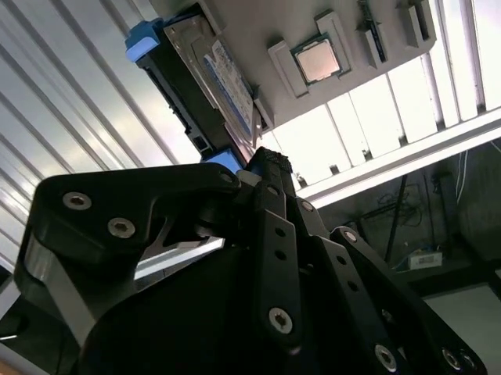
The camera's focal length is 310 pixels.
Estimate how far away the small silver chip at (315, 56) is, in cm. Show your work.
True span ≈ 3.4 cm
Edges: (310, 43), (324, 78)
Span in the image = √((324 − 310)² + (78 − 43)²) = 38 px
Distance from the camera = focal length × true span ÷ span in the image = 310 × 3.4 ÷ 38 = 27.7 cm
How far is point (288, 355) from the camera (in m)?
0.059
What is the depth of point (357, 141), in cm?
34.4
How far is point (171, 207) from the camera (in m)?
0.097
